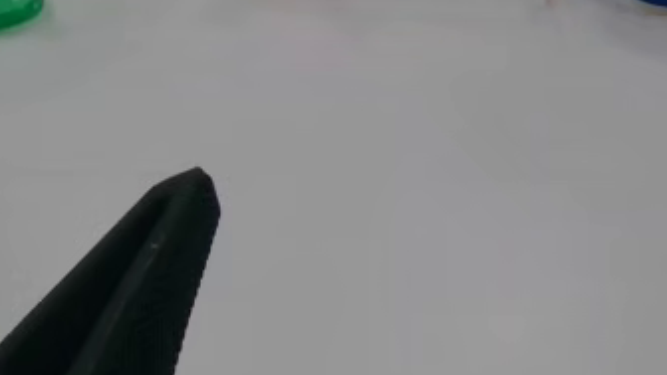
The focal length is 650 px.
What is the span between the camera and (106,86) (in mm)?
416

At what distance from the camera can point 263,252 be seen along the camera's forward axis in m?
0.306

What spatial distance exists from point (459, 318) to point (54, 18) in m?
0.370

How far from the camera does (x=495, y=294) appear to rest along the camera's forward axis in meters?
0.280

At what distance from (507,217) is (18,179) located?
250 mm

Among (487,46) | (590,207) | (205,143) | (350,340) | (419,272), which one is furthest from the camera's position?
(487,46)

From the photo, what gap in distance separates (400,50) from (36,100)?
226 mm

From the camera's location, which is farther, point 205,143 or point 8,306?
point 205,143

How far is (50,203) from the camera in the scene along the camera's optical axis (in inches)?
13.26

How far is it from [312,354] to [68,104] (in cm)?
23.4

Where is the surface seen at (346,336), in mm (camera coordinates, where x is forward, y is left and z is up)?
(268, -6, -62)

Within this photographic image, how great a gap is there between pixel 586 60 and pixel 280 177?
232mm

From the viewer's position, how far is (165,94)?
1.342ft

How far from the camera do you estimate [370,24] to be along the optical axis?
471mm

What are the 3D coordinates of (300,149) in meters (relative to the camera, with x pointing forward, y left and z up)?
(0.363, 0.016, 0.020)

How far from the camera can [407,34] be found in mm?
458

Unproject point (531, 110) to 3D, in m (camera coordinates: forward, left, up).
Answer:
(0.387, -0.122, 0.048)

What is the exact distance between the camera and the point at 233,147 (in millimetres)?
366

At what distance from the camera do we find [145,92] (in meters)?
0.412

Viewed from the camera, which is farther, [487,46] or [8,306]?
[487,46]

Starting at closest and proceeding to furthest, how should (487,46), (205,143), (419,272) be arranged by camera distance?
(419,272), (205,143), (487,46)

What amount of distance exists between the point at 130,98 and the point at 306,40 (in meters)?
0.124

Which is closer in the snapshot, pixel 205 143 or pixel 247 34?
pixel 205 143
